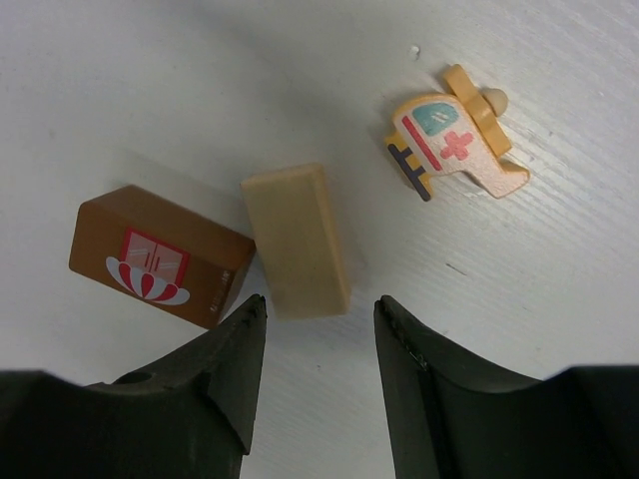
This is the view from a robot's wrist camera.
To put a marker next to the light tan oblong wooden block at [287, 200] on the side nearest the darker brown block at [150, 248], should it go on the right or left of the light tan oblong wooden block at [287, 200] in the photo?
a. left b. right
a. left
Suppose someone pokes the darker brown block at [150, 248] so it slides left in the picture; does it go toward the centre or away from the centre of the frame?
a. away from the centre b. toward the centre
a. away from the centre
